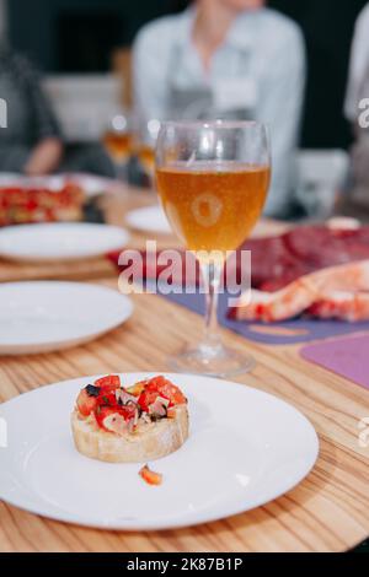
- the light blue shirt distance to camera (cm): 287.0
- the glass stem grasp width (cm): 0.8
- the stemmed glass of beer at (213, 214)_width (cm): 6.8
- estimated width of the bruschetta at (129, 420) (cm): 6.9
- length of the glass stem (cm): 6.8
